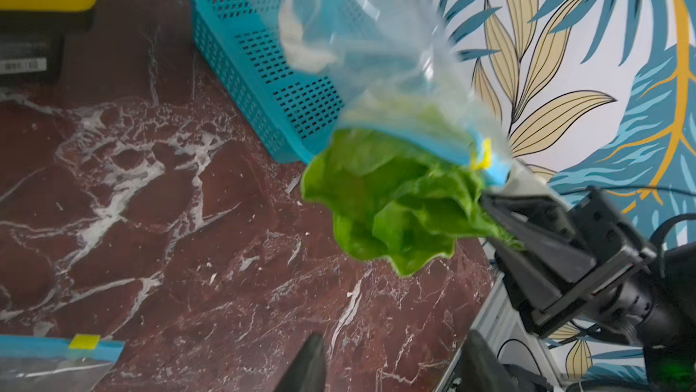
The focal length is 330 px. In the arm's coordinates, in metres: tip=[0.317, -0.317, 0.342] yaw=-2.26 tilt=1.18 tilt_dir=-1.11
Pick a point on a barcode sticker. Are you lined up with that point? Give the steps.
Barcode sticker: pixel (11, 65)
Spot straight below the gripper: (144, 358)
Offset right in the image: about -0.167 m
Offset up in the image: about 0.194 m
Image right, in the arm's axes = (cos(yaw), sin(yaw)) = (cos(-2.26), sin(-2.26)) = (-0.636, -0.772)
Image up, in the arm's axes = (-sin(yaw), cos(yaw)) = (0.772, -0.636)
Move = offset right * image right + offset up * image up = -0.167 * (-0.636, -0.772) + 0.194 * (0.772, -0.636) = (0.256, 0.006) m
Goal = tip + move = (0.317, -0.317) + (0.256, 0.006) = (0.573, -0.311) m
Distance to move = sqrt(0.256^2 + 0.006^2) = 0.256 m
Lined up (within 0.02 m)? 0.256 >= 0.02, so no
